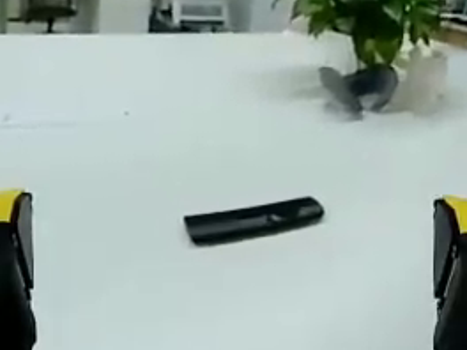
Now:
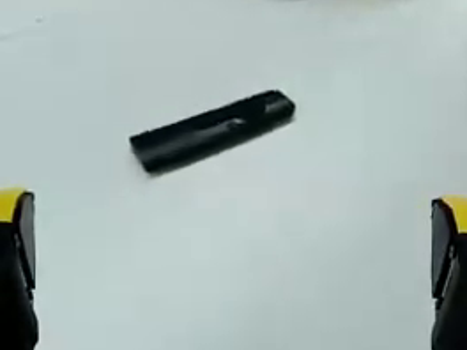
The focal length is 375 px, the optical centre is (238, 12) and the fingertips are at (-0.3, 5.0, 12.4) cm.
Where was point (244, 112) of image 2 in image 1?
[282, 211]
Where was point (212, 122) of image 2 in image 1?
[254, 215]
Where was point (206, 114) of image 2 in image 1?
[249, 208]
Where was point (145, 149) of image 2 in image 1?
[196, 227]
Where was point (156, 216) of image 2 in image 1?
[196, 284]
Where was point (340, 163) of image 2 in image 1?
[356, 258]
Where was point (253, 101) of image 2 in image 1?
[291, 203]
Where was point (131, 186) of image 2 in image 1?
[178, 254]
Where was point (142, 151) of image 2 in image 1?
[192, 228]
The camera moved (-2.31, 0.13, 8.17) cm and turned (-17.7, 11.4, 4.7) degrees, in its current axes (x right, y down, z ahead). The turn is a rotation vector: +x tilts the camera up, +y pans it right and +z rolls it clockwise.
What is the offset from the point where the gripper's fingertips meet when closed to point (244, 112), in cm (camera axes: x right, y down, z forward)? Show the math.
In image 1: (282, 211)
Lens distortion: too large to triangulate
Depth by eye ≈ 32.8 cm
Right of the camera ≈ 0.6 cm
Down from the camera ≈ 8.9 cm
Offset = (right, down, depth) − fingertips = (0.6, 8.9, 32.8) − (-0.3, 5.0, 12.4) = (0.9, 3.9, 20.4) cm
Between the fingers? no
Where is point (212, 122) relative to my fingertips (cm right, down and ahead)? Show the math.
In image 1: (254, 215)
Lens distortion: too large to triangulate
Depth by eye ≈ 31.1 cm
Right of the camera ≈ -2.3 cm
Down from the camera ≈ 9.4 cm
Offset = (right, down, depth) − fingertips = (-2.3, 9.4, 31.1) − (-0.3, 5.0, 12.4) = (-2.0, 4.4, 18.7) cm
Between the fingers? no
